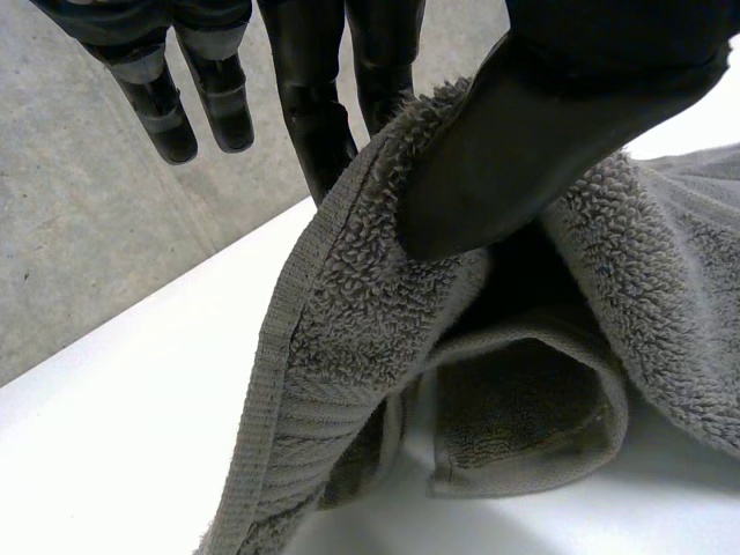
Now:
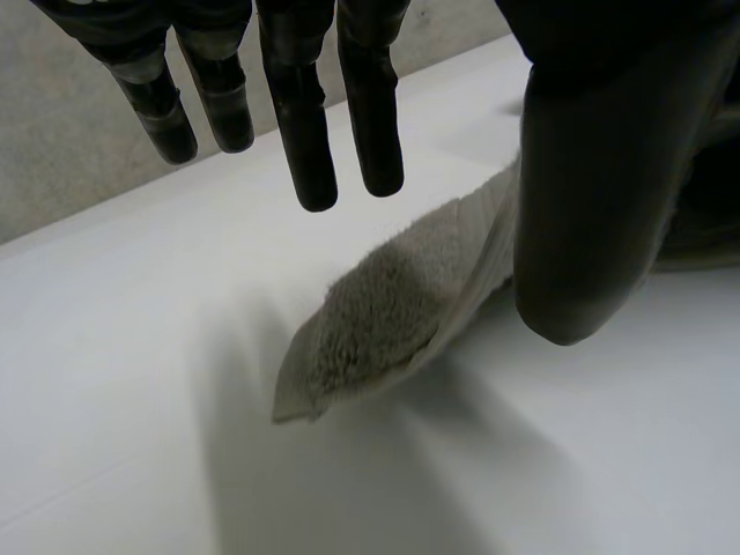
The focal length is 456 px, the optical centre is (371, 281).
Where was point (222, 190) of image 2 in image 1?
[109, 381]
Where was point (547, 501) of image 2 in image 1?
out of view
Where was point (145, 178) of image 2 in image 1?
[25, 365]
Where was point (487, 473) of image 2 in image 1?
out of view
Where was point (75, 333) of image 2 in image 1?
out of view
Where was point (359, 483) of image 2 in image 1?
out of view
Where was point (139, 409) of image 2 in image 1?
out of view
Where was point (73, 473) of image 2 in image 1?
out of view
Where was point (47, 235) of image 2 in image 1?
out of view
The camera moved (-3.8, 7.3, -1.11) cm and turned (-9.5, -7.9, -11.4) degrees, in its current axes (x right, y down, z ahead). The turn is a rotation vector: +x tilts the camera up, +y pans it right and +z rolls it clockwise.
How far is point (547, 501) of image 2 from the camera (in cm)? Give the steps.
Match in image 1: out of view, so can't triangulate
Estimated depth ~ 12.5 cm
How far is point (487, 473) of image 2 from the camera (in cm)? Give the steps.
Match in image 1: out of view, so can't triangulate
Estimated depth ~ 13.7 cm
